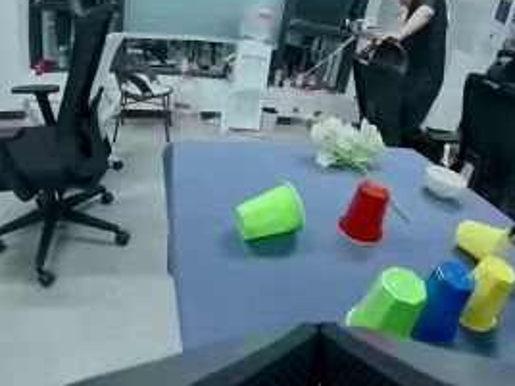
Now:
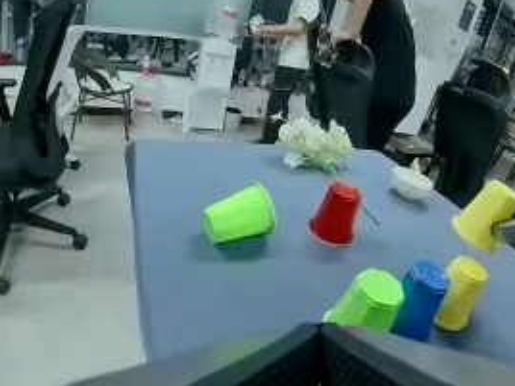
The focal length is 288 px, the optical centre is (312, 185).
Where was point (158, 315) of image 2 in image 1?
[191, 306]
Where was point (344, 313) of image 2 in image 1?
[366, 311]
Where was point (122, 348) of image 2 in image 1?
[161, 338]
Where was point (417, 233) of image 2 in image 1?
[449, 231]
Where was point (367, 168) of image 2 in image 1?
[400, 166]
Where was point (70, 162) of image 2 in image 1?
[112, 162]
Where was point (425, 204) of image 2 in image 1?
[458, 202]
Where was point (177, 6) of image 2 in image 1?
[212, 10]
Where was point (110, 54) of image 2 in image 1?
[149, 59]
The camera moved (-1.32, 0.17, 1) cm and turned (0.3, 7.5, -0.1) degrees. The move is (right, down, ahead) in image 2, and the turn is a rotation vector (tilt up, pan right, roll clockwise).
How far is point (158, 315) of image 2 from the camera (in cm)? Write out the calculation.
In image 1: (191, 306)
Lens distortion: too large to triangulate
Depth by eye ≈ 24.9 cm
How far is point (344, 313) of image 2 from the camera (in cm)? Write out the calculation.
In image 1: (366, 311)
Lens distortion: too large to triangulate
Depth by eye ≈ 27.0 cm
